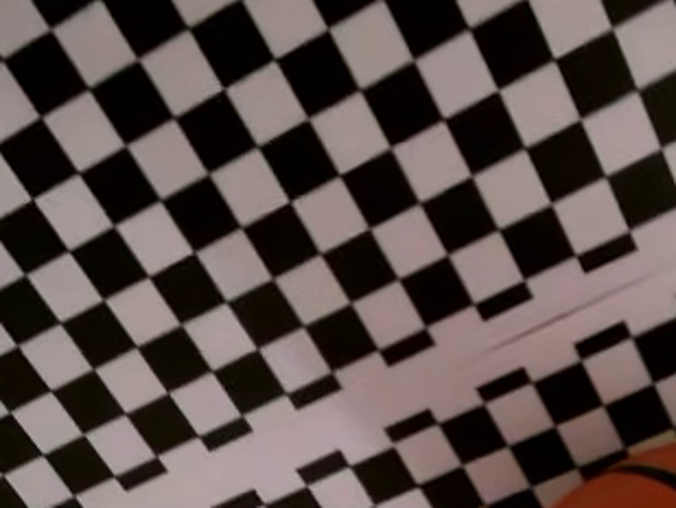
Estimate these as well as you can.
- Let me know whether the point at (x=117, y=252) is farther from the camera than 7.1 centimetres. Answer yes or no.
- yes
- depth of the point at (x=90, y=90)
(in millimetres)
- 97 millimetres.
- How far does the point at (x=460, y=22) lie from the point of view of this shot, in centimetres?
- Roughly 8.7 centimetres.
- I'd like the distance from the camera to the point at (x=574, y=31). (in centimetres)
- Depth: 8.4 centimetres.
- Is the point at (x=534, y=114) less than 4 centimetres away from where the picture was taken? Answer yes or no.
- no
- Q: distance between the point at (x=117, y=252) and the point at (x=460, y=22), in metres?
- About 0.050 metres, straight-line.
